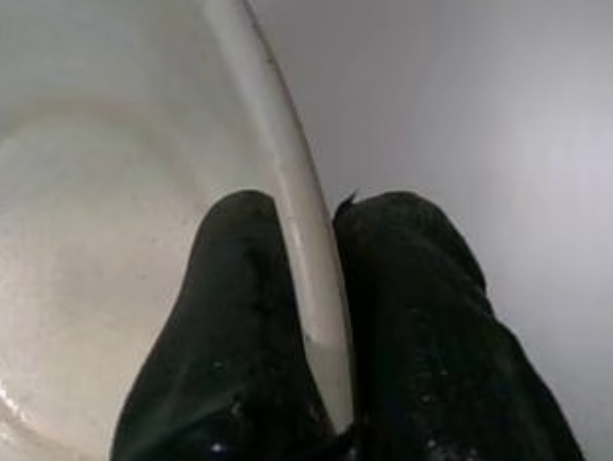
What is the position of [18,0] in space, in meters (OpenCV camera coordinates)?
(-0.046, -0.037, 0.123)

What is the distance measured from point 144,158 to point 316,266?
6.4 cm

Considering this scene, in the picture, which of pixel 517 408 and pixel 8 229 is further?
pixel 8 229

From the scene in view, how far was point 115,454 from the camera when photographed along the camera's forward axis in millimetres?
65

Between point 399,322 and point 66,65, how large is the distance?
82 millimetres

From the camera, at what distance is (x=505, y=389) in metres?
0.07

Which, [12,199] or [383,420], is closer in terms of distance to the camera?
[383,420]

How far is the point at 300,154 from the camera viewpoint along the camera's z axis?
0.274 ft

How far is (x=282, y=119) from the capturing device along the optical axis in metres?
0.09

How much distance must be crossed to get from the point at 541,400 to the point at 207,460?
26 mm

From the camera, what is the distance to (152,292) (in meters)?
0.13

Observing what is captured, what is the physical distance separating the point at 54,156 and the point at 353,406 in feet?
0.28

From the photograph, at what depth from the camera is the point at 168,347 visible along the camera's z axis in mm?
69

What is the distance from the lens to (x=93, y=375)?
13.7 cm

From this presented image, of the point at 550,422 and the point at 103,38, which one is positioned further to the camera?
the point at 103,38

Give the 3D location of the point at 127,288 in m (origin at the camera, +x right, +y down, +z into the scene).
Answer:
(-0.029, 0.009, 0.131)

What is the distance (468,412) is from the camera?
0.06 m

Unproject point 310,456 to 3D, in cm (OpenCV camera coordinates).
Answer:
(0.0, 1.7, 6.4)

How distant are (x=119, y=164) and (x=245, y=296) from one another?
0.218 feet

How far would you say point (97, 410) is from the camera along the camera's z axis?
0.14 meters
